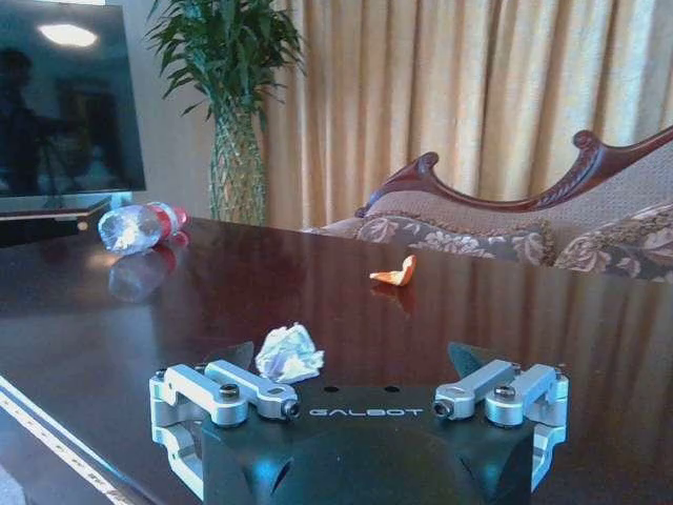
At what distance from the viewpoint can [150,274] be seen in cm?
49.1

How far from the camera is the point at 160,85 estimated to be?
256.7 cm

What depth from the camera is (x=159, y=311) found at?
1.263 feet

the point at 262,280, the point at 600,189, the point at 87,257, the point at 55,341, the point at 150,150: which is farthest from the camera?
the point at 150,150

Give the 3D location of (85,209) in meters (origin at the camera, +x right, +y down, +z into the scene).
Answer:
(-1.280, -0.235, 2.125)

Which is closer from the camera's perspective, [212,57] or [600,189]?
[600,189]

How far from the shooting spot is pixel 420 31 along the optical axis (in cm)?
213.4

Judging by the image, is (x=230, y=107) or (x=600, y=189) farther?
(x=230, y=107)

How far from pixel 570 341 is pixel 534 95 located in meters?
1.951

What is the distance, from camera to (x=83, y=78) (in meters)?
2.120

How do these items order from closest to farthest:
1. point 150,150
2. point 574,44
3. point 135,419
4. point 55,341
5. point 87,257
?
1. point 135,419
2. point 55,341
3. point 87,257
4. point 574,44
5. point 150,150

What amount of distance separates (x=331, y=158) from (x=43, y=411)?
2388 mm

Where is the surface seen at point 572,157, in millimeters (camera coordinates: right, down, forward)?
(1095, -446, 1860)

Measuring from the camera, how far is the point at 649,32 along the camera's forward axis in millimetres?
1617

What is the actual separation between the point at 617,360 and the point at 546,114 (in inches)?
77.10

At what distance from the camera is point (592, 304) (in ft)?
1.218

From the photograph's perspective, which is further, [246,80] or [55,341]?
[246,80]

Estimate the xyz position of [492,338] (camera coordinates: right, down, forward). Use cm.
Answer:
(12.5, 6.5, 31.9)

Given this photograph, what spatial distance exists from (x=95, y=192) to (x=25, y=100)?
1.720ft

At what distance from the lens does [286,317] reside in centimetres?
36.9

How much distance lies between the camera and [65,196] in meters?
2.203

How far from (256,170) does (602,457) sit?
212.2 cm

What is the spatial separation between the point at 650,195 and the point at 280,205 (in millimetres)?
2116
